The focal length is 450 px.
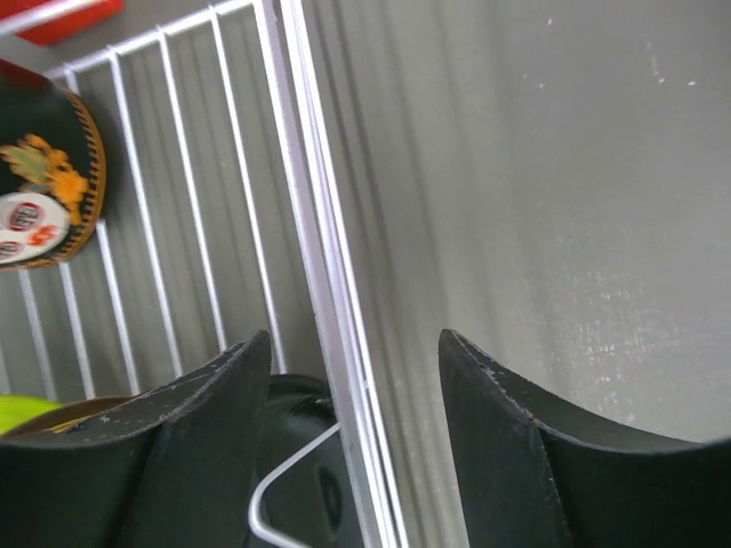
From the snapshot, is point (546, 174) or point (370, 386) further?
point (370, 386)

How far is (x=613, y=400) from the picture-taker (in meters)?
0.211

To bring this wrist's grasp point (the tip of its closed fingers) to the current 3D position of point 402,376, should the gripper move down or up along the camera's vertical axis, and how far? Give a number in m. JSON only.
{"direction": "down", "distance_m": 0.031}

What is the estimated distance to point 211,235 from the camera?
24.5 cm

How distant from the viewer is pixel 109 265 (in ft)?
0.855

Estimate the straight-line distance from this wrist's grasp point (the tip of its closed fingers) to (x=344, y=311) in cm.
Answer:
8.5

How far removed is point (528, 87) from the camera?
206 millimetres

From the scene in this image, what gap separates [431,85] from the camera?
0.215 m

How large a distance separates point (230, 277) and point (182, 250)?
33 mm

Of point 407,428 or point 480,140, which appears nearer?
point 480,140

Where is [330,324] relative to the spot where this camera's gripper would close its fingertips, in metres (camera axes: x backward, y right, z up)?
(-0.087, -0.015, -0.005)

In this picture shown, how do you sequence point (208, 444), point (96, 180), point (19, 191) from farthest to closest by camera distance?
1. point (96, 180)
2. point (19, 191)
3. point (208, 444)

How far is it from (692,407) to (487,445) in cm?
17.0

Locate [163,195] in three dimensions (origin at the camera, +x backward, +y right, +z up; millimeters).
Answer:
(-249, -113, 46)

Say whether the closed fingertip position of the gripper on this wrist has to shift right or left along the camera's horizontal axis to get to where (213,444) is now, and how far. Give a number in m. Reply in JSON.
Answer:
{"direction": "left", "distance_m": 0.027}

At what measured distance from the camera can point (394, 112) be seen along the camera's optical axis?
0.719 ft

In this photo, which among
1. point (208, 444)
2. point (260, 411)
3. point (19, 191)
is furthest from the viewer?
point (19, 191)

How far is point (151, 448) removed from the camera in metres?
0.064

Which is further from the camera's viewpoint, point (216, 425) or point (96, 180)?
point (96, 180)

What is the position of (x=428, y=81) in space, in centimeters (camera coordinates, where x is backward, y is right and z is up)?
(-21.5, 3.1, 9.5)

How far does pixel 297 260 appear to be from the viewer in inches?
9.31

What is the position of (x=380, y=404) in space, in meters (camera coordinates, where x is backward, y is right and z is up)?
(-0.235, 0.008, -0.067)

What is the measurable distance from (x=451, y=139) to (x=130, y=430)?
18.9cm

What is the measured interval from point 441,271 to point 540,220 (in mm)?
52

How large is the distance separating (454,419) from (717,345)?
15.5 cm

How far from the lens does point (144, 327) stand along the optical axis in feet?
0.853

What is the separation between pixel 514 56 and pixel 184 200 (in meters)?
0.184
